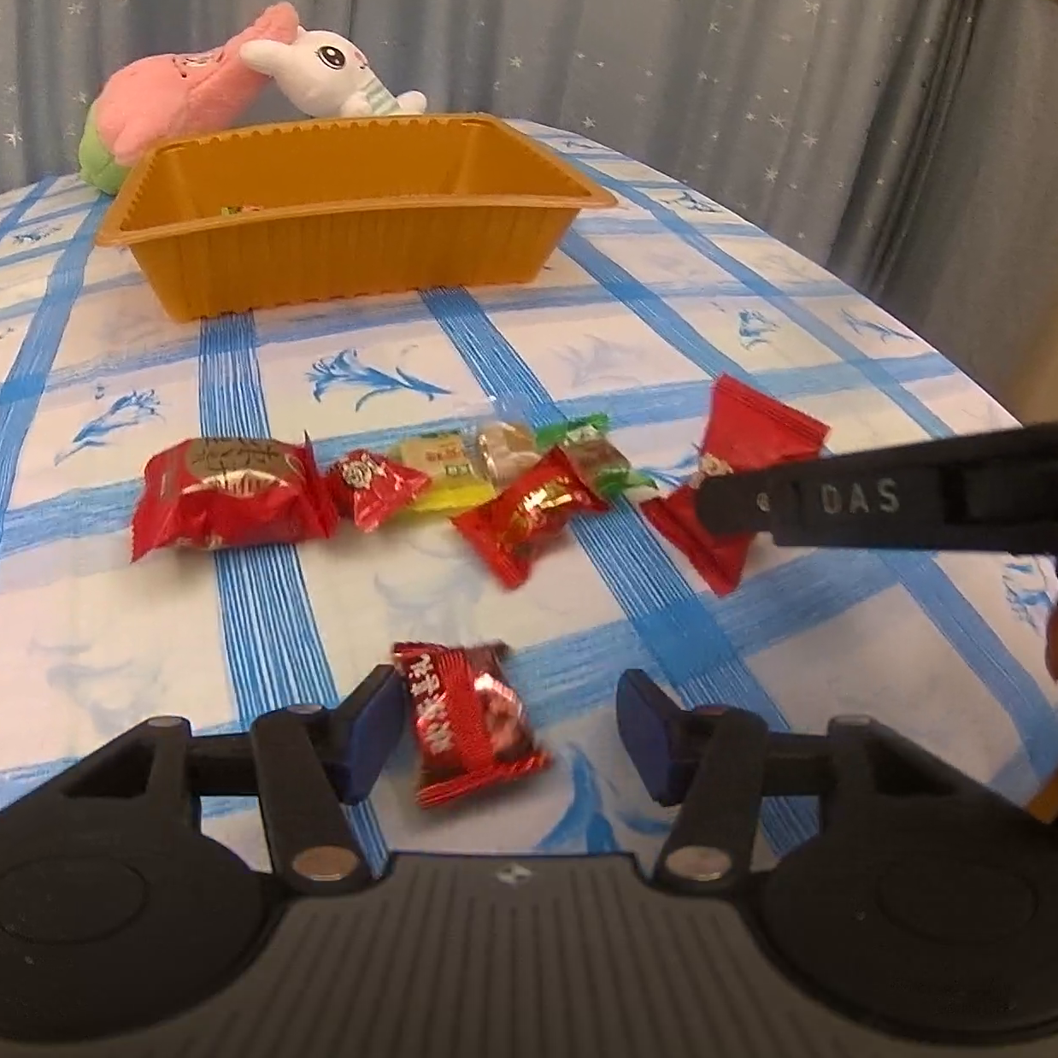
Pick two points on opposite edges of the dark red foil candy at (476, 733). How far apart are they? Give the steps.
Physical size: about 3.4 cm
Opposite edges: (462, 648), (485, 787)
Size in pixels = sqrt((485 - 462)^2 + (787 - 648)^2) = 141 px
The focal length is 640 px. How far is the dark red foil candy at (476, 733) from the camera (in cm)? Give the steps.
Depth = focal length * physical size / size in pixels = 640 * 3.4 / 141 = 15.4 cm
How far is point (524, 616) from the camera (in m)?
0.193
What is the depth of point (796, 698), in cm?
17.9
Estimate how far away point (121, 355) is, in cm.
27.2
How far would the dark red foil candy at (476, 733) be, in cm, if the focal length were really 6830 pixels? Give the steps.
Depth = focal length * physical size / size in pixels = 6830 * 3.4 / 141 = 164.7 cm
